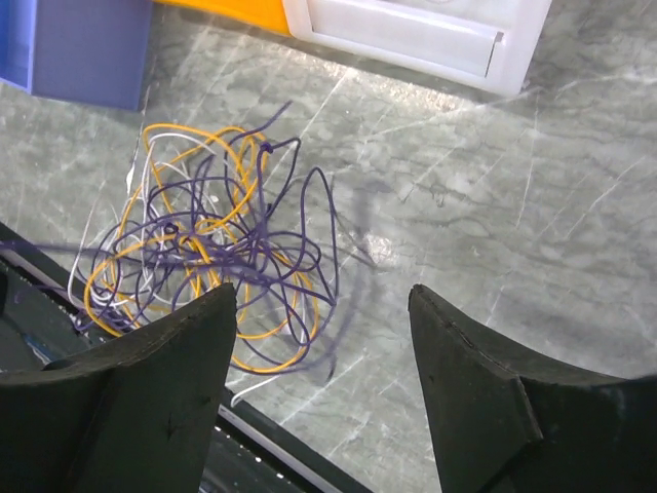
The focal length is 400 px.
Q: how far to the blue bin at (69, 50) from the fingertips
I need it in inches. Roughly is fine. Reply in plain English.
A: Something like 9 inches.
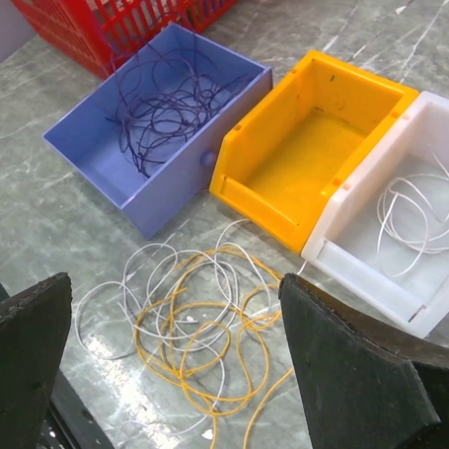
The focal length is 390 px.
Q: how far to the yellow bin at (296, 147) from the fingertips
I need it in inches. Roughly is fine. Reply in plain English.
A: Something like 14 inches.
